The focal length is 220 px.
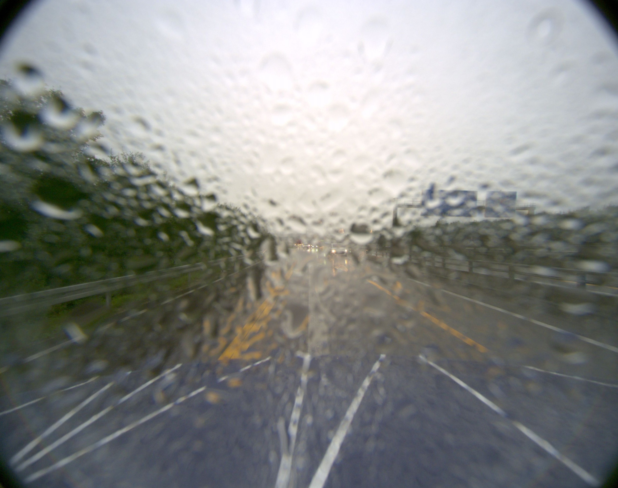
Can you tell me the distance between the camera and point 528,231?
3666 cm

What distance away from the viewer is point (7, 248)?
19.0 feet

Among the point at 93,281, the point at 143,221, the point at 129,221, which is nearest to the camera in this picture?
the point at 93,281

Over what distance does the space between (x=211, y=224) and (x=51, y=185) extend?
522 inches

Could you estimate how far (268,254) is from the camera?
109 ft

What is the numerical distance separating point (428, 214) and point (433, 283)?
2997 centimetres

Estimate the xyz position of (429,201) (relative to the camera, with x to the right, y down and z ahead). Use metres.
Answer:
(19.05, -7.25, 34.82)

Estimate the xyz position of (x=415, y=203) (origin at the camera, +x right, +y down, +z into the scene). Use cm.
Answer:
(1736, -703, 3590)

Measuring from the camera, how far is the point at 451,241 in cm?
5710

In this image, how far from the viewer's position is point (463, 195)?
121 feet

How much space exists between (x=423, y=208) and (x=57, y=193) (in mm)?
38700

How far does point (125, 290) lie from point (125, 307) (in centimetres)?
61

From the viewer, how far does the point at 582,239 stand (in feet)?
98.4

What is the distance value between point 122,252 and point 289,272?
8.09m

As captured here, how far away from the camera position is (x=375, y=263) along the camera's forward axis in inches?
701

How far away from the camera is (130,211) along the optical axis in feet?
34.6

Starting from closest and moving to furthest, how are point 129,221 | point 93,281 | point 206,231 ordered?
point 93,281 < point 129,221 < point 206,231

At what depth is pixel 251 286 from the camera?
8.89 meters

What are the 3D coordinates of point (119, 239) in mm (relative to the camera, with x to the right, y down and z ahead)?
(-8726, -297, 9904)

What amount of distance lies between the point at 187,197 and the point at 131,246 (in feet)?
36.8

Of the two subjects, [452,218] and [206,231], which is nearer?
[206,231]

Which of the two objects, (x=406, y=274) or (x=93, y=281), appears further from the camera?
(x=406, y=274)

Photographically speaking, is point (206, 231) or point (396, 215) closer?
point (206, 231)
